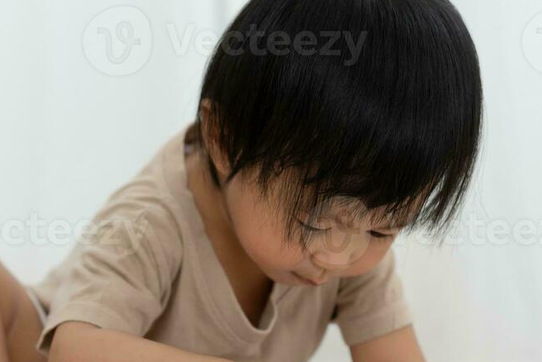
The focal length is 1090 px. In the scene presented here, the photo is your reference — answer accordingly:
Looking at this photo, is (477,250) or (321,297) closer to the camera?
(321,297)

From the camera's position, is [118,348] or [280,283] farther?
[280,283]

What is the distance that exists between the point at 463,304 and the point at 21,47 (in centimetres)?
74

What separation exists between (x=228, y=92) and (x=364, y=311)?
27 centimetres

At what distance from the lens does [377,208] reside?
0.77 m

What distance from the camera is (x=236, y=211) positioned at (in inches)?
33.2

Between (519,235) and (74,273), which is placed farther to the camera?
(519,235)

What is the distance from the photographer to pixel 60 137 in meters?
1.60

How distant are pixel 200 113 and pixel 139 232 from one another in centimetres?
11

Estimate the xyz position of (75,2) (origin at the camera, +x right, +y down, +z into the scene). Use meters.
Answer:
(-0.29, -0.26, 1.61)

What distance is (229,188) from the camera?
85 cm

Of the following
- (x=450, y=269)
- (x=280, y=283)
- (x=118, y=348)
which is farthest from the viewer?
(x=450, y=269)

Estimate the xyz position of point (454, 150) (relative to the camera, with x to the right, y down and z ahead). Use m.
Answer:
(0.13, -0.02, 0.78)

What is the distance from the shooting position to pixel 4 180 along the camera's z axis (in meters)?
1.59

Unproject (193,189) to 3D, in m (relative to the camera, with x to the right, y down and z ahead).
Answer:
(-0.07, 0.01, 0.94)

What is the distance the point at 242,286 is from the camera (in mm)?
955

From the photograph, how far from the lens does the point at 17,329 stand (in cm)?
95

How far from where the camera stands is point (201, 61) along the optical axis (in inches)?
63.8

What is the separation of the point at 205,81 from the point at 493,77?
2.77 feet

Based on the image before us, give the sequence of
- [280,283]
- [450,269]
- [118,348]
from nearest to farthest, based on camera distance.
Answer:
1. [118,348]
2. [280,283]
3. [450,269]

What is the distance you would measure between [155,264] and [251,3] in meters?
0.22

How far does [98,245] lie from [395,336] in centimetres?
28

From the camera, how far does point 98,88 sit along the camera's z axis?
161 centimetres
